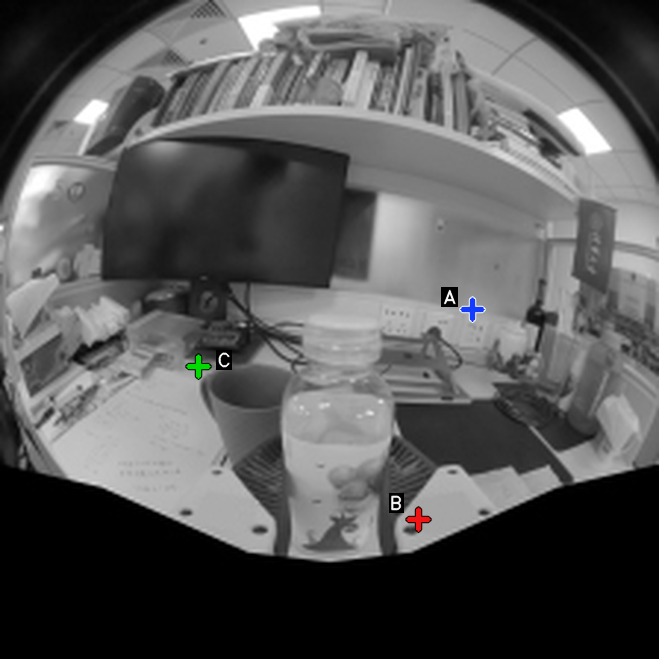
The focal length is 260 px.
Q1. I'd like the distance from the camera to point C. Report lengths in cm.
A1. 45

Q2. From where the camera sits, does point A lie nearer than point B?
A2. nope

